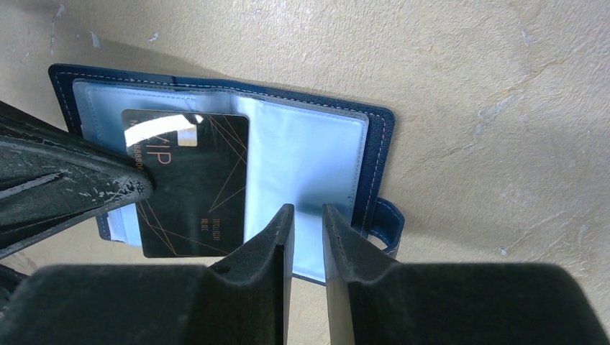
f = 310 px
The estimated depth of the point at [521, 44] from the camera is 11 cm.
As far as I can tell, the point at [367, 111] is 13 cm from the camera.
From the point at [521, 44] to the point at [418, 146] it is 5 cm.
In the depth comparison of the point at [418, 146] and the point at [191, 233], the closer one is the point at [418, 146].
The point at [577, 90] is at a depth of 11 cm.
The camera is separated from the point at [44, 274] by 3 cm.
